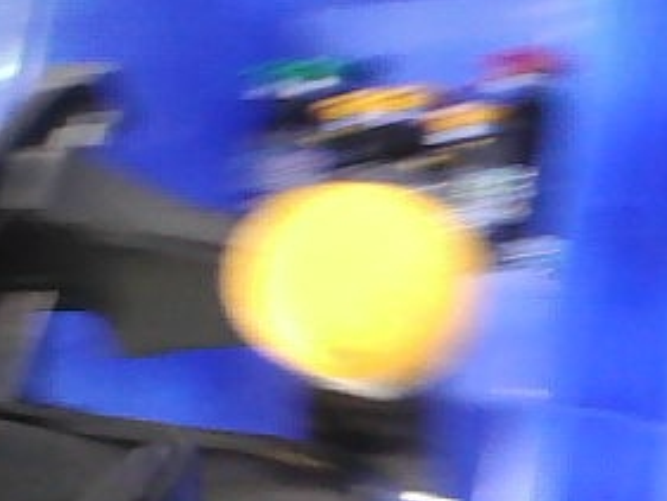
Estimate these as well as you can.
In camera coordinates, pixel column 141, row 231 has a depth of 22.9 cm.
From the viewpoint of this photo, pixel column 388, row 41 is 57.9 cm away.
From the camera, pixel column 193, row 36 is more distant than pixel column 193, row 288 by 37.7 cm.
